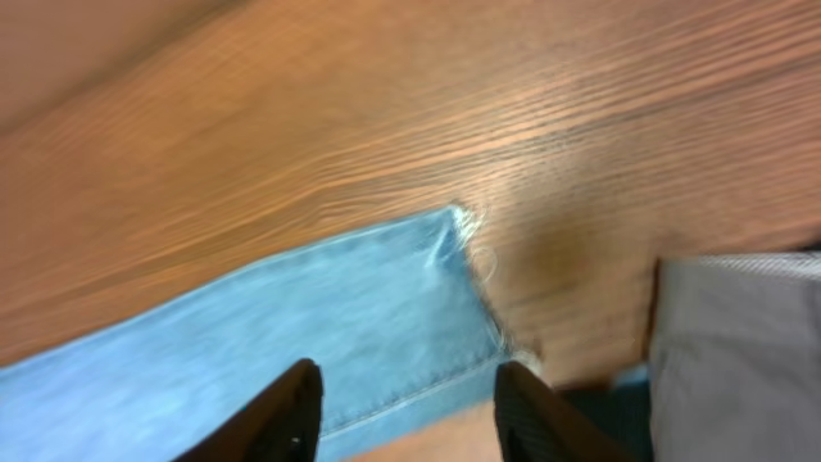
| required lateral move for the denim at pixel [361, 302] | left |
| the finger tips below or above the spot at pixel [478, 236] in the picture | below |
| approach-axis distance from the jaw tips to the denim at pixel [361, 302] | 17.0 cm |
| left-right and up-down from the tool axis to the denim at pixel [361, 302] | 3.3 cm left, then 9.5 cm down |
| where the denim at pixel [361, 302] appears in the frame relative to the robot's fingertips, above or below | above |
